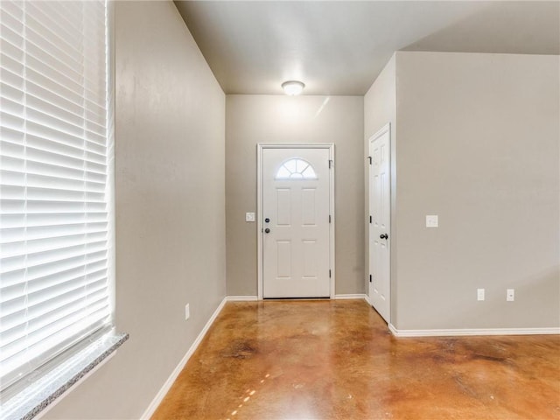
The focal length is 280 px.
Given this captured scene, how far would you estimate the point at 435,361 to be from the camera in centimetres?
220

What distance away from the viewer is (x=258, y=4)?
200 centimetres

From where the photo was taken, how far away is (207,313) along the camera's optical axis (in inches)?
110

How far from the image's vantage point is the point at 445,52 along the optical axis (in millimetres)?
2621

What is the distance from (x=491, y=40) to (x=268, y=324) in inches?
131

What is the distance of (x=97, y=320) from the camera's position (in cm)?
126

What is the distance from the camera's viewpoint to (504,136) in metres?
2.64

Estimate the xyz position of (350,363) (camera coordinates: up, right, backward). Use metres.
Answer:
(-1.18, 0.54, -2.17)

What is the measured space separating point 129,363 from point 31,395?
567 mm

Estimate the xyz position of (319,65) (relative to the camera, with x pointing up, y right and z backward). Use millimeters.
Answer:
(1458, 401, -2844)

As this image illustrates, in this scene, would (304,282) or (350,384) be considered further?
(304,282)

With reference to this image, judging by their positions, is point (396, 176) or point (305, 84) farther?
point (305, 84)

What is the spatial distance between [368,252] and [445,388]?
1766mm

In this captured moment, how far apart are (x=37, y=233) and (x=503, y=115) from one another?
3.50 metres

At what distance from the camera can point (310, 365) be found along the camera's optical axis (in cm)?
215

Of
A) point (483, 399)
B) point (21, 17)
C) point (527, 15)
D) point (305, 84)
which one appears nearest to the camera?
point (21, 17)

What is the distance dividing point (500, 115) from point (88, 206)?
3.33 meters

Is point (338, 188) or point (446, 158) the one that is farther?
point (338, 188)

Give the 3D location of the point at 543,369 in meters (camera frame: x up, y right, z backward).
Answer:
(-1.18, 1.95, -2.09)

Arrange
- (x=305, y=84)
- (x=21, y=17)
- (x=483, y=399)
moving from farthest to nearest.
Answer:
(x=305, y=84), (x=483, y=399), (x=21, y=17)

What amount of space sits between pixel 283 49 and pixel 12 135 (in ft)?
7.36

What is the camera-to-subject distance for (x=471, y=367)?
2.10 m

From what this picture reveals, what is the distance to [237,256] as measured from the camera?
363 centimetres
